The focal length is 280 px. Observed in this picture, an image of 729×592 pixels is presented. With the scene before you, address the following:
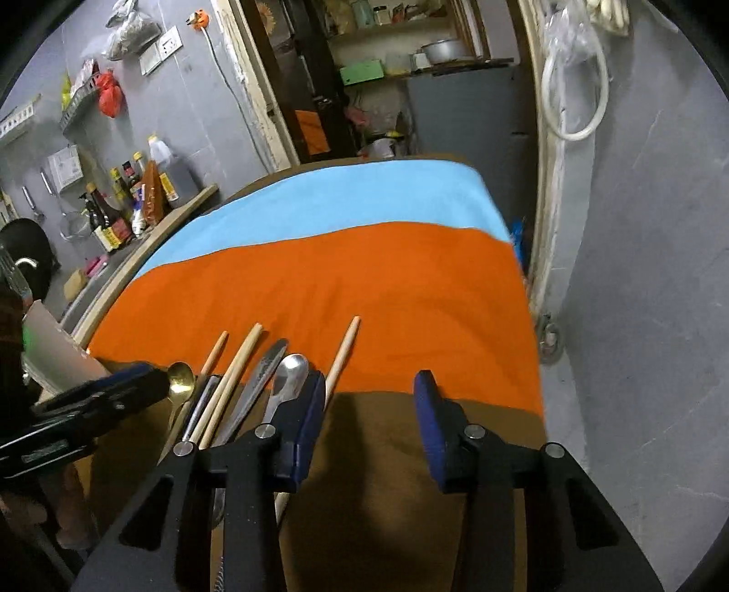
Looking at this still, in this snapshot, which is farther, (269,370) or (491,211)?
(491,211)

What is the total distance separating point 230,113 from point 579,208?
983 millimetres

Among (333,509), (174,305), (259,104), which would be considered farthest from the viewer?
(259,104)

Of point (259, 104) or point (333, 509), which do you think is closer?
point (333, 509)

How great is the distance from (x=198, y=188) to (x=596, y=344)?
4.229ft

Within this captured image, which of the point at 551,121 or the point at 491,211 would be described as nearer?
the point at 491,211

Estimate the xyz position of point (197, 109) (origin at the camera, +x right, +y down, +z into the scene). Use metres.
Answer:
(-0.463, -0.541, 0.518)

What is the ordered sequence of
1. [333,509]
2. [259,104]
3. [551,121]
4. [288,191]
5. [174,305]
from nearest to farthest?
[333,509], [174,305], [288,191], [551,121], [259,104]

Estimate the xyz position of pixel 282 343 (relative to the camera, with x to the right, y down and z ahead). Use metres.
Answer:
(-0.055, 0.023, 0.177)

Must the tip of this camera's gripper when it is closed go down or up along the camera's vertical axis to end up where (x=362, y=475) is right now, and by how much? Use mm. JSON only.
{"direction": "down", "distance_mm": 37}

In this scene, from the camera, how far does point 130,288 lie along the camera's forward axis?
32.5cm

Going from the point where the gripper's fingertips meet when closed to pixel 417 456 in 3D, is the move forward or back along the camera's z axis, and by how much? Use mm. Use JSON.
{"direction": "back", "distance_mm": 20}

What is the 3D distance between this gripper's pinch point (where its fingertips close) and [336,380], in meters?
0.026

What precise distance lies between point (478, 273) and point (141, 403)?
23.3 cm

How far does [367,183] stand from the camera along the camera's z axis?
30.1cm

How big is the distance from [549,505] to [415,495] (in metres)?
0.063

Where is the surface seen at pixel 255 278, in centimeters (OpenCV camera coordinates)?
(-9.8, -2.5, 23.3)

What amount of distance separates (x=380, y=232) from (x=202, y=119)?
716 millimetres

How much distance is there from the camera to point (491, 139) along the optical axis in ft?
2.689

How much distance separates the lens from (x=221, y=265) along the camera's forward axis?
264mm

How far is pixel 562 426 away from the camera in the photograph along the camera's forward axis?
65.5 centimetres

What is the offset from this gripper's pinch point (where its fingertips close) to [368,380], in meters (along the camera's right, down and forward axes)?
(0.000, 0.002, 0.016)

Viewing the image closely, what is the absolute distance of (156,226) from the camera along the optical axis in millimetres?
613

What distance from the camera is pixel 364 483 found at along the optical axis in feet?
0.344

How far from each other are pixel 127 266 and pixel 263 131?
0.475 metres

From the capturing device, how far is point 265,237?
0.279 metres

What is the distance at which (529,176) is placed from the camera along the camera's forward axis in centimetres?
89.9
